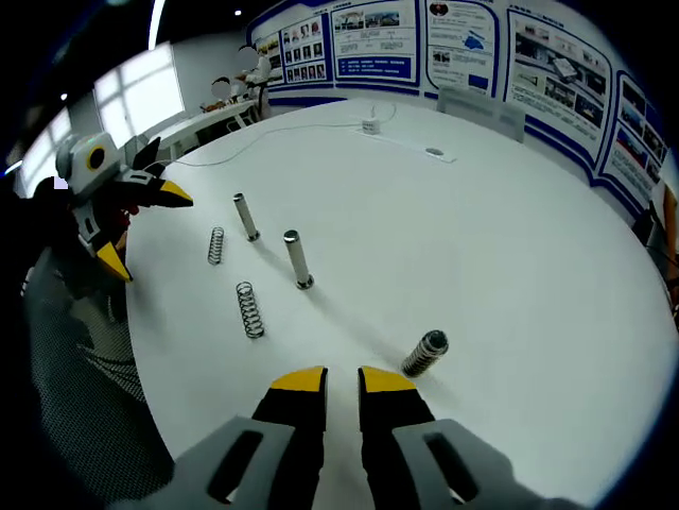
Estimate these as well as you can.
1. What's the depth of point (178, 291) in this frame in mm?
~197mm
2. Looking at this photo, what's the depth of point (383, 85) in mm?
~1871mm
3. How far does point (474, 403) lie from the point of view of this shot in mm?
~121mm
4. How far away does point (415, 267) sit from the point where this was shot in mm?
~208mm
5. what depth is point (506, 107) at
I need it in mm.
~612mm
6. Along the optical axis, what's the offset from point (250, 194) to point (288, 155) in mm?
~96mm
